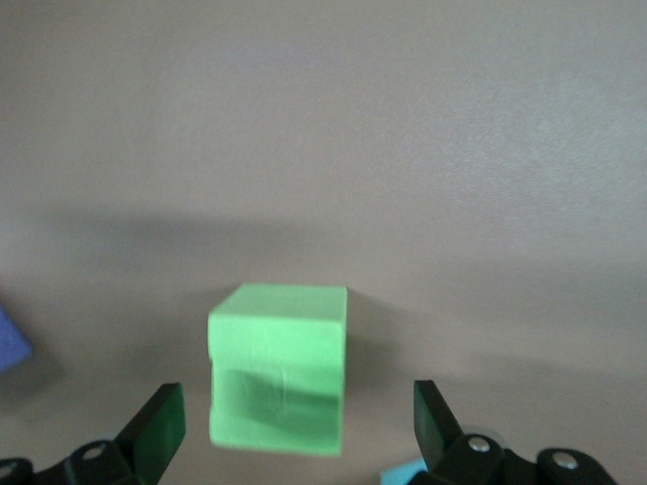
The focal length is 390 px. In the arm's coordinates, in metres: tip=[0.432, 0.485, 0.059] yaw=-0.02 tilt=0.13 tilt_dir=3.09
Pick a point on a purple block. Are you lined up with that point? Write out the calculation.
Purple block: at (14, 346)
Spot straight below the gripper: (300, 385)
Gap right in the image ~ -0.191 m
Gap up in the image ~ -0.010 m (measured parallel to the ground, though from here the point appears above the landing spot)
Image right, in the arm's axes = (cos(yaw), sin(yaw)) = (cos(-0.02), sin(-0.02)) = (1.000, -0.020)
Image up, in the arm's axes = (-sin(yaw), cos(yaw)) = (0.020, 1.000)
Move = gap right * image right + gap up * image up = -0.191 * (1.000, -0.020) + (-0.010) * (0.020, 1.000) = (-0.191, -0.006) m
Target = tip + move = (0.432, 0.485) + (-0.191, -0.006) = (0.241, 0.479) m
Length of the move = sqrt((-0.191)**2 + (-0.006)**2) = 0.191 m
Lined up (within 0.02 m)? 0.191 >= 0.02, so no
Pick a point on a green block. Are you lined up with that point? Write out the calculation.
Green block: at (277, 335)
Spot straight below the gripper: (300, 385)
Gap right in the image ~ -0.010 m
Gap up in the image ~ 0.021 m
Image right, in the arm's axes = (cos(yaw), sin(yaw)) = (cos(-0.02), sin(-0.02)) = (1.000, -0.020)
Image up, in the arm's axes = (-sin(yaw), cos(yaw)) = (0.020, 1.000)
Move = gap right * image right + gap up * image up = -0.010 * (1.000, -0.020) + 0.021 * (0.020, 1.000) = (-0.010, 0.021) m
Target = tip + move = (0.432, 0.485) + (-0.010, 0.021) = (0.422, 0.506) m
Length of the move = sqrt((-0.010)**2 + 0.021**2) = 0.023 m
Lined up (within 0.02 m)? 0.023 >= 0.02, so no
